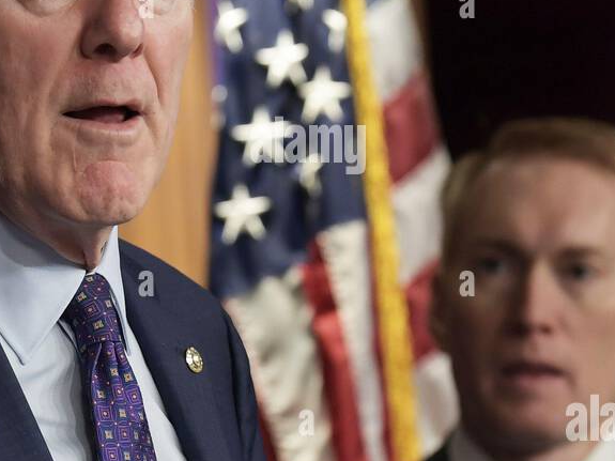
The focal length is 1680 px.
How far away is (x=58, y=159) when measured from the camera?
196cm

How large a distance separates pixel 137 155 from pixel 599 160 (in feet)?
5.38

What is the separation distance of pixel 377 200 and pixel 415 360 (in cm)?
36

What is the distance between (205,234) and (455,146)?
835 millimetres

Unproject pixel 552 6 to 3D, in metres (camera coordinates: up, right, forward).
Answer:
(0.60, 0.66, 4.50)

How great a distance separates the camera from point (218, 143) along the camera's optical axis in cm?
367

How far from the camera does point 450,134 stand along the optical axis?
14.1 ft

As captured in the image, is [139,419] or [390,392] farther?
[390,392]

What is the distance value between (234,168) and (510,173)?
0.61m

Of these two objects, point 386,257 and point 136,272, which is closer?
point 136,272

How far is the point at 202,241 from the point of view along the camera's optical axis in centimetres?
376

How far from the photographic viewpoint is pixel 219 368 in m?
2.17

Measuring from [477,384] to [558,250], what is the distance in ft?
1.07

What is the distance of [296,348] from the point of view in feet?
12.0

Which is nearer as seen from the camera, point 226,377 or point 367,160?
point 226,377

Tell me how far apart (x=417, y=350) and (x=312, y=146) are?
1.69ft

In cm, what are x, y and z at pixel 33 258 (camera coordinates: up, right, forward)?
(-3, -32, 194)

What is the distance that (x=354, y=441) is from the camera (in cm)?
366

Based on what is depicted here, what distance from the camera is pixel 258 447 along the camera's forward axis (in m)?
2.23

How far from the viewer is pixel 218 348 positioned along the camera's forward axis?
219cm

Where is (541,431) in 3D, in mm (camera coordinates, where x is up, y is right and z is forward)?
(-394, 459, 3307)
